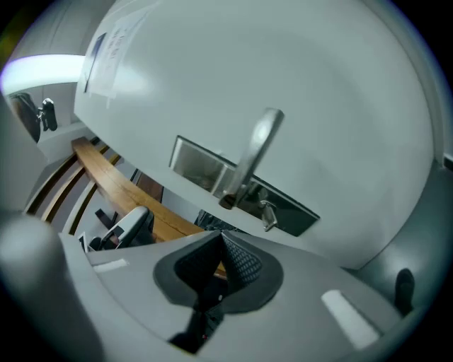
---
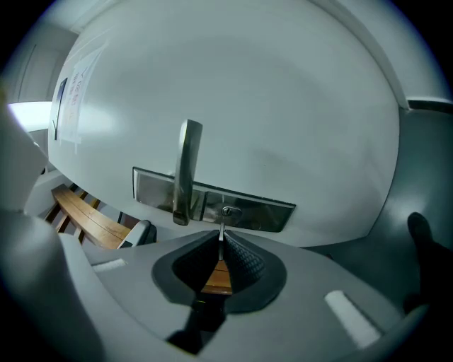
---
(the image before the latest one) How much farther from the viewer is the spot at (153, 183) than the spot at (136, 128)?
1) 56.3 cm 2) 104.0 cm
1) 56.3 cm
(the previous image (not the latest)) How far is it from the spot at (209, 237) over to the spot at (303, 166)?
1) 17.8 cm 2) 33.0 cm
1) 17.8 cm
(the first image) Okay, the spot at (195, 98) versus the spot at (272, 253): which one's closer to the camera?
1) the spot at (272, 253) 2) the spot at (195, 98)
1) the spot at (272, 253)
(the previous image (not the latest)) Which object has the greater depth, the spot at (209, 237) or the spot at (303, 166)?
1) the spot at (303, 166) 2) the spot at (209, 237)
1) the spot at (303, 166)
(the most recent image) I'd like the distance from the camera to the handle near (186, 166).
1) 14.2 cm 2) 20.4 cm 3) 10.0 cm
3) 10.0 cm
